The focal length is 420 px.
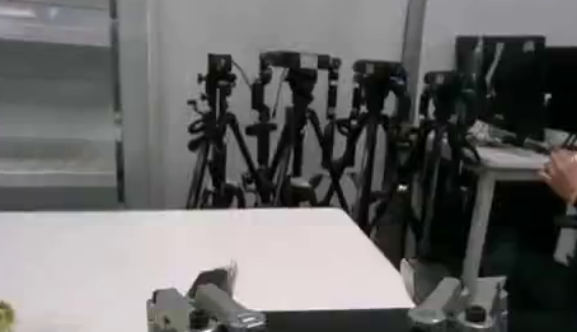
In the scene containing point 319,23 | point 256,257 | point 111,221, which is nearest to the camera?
point 256,257

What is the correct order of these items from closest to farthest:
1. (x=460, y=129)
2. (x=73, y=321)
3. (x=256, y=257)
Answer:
(x=73, y=321), (x=256, y=257), (x=460, y=129)

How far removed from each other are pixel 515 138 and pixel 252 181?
3.779 feet

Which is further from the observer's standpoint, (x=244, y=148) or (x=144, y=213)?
(x=244, y=148)

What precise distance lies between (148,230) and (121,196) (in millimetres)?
440

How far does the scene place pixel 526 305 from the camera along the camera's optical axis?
2.799 ft

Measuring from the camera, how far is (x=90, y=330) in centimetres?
42.2

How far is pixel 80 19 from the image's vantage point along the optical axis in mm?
1451

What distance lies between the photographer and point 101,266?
1.797ft

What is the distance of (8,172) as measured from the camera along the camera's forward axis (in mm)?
1119

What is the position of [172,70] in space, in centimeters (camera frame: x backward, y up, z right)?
(-168.5, 36.9, -44.9)

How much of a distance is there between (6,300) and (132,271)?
0.432 feet

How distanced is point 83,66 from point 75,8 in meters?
0.193

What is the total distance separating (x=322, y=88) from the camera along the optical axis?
174.2 centimetres

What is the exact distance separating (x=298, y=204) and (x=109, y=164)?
590 millimetres

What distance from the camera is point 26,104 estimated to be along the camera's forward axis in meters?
1.434

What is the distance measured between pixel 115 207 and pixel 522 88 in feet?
4.901

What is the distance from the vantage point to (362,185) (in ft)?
4.765

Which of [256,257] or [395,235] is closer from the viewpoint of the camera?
[256,257]

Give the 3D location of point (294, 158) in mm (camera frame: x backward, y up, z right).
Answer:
(-1423, 25, 22)

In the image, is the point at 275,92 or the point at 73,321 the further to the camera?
the point at 275,92

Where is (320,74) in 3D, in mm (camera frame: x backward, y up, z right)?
(-1735, 372, 135)

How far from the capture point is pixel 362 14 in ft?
5.903
